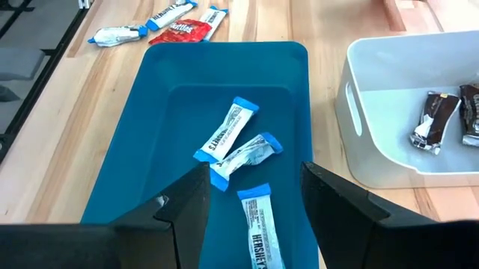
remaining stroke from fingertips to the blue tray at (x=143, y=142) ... 15.6 cm
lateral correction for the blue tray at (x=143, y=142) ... left
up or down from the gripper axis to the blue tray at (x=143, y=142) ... down
